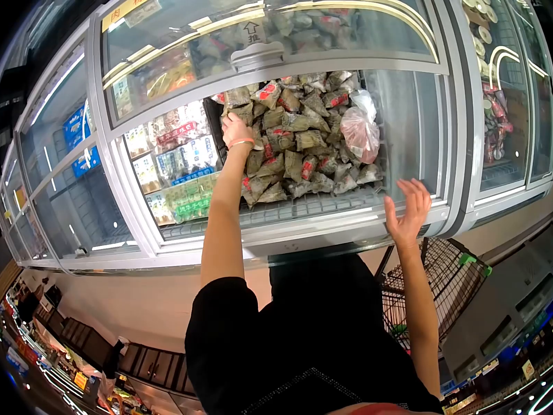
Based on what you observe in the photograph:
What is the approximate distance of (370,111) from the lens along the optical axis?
0.452 meters

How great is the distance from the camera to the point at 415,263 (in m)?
0.341

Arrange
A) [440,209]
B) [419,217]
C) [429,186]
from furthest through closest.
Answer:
1. [429,186]
2. [440,209]
3. [419,217]

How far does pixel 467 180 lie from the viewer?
320mm

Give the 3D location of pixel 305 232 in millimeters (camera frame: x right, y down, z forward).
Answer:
(55, 48, 406)

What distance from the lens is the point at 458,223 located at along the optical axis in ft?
1.235

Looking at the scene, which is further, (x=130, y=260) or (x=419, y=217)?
(x=130, y=260)

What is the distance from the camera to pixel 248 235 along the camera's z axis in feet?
1.378

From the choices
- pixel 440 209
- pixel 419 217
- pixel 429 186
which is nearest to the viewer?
pixel 419 217

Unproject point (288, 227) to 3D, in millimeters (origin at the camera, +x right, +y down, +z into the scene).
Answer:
(24, 39, 411)

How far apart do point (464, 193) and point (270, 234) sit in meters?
0.444

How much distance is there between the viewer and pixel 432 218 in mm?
378

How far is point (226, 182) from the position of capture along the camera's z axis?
393 millimetres

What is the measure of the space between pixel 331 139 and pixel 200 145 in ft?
1.395

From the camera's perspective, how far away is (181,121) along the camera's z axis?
1.973 feet

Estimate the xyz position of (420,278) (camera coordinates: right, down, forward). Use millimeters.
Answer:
(276, 139, 326)

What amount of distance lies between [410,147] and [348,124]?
0.186 meters

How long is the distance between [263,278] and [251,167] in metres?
0.340

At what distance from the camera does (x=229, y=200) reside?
0.372 metres

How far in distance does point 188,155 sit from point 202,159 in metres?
0.053

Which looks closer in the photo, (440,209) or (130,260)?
(440,209)

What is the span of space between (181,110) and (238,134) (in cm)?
26.7
